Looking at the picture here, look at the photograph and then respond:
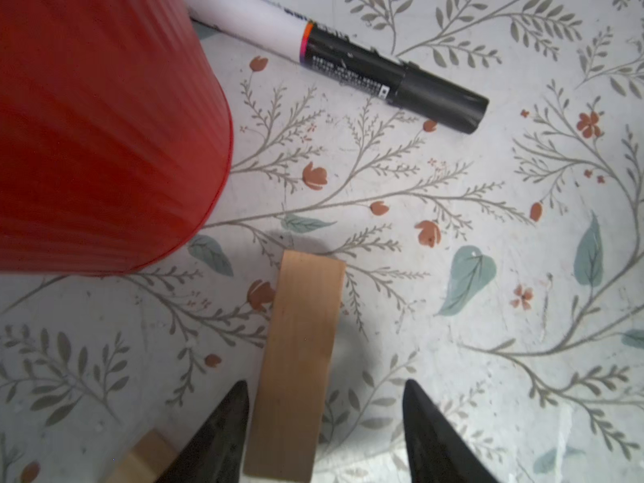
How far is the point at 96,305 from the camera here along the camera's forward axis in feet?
0.364

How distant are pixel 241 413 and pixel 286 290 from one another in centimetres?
4.0

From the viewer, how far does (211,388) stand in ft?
0.363

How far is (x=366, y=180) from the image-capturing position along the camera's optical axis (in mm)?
122

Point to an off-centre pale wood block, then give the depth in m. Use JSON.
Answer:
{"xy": [301, 355], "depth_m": 0.100}

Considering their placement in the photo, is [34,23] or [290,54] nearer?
[34,23]

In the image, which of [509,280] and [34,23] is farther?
[509,280]

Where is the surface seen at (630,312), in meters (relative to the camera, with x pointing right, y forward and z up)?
(0.142, 0.122, -0.031)

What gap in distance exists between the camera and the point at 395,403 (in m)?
0.113

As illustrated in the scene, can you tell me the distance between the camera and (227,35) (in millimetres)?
125

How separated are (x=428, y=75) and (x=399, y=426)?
0.138 meters

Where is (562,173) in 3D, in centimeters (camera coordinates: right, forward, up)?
(11.5, 12.8, 3.0)

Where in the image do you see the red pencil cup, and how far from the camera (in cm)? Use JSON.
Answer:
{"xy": [62, 147], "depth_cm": 5.1}

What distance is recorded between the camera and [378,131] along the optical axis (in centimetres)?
12.5

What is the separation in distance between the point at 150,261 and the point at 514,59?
189 millimetres

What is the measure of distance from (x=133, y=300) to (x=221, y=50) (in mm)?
109

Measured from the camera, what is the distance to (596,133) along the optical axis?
0.429ft

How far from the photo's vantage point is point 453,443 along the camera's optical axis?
67mm
